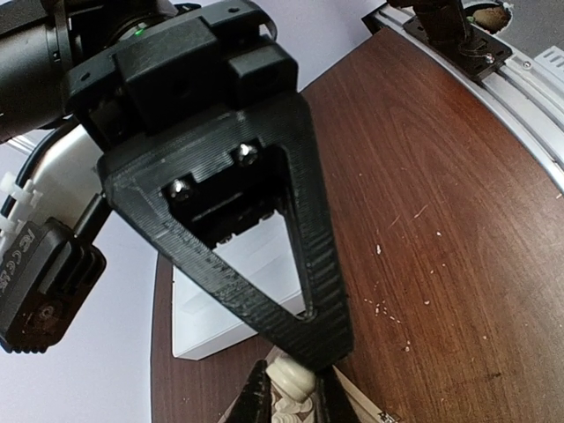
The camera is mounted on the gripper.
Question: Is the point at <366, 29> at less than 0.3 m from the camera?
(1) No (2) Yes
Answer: 1

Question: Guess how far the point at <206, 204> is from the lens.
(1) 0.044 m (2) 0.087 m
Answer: 2

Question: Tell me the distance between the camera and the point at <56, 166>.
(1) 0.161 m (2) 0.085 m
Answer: 2

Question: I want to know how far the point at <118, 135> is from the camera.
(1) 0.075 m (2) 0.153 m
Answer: 1

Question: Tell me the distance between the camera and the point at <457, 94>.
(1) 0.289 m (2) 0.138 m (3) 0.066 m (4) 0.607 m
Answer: 1

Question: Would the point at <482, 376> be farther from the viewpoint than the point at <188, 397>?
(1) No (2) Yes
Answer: 1

